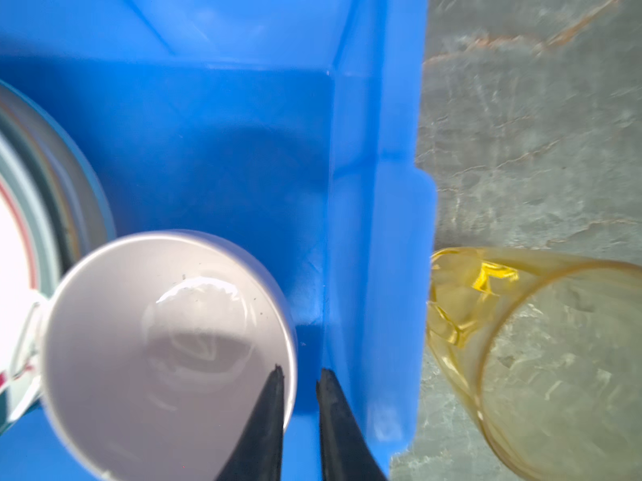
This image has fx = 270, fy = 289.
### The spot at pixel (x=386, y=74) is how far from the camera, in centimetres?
Maybe 7.8 cm.

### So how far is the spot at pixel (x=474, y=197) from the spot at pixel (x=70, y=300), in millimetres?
230 mm or so.

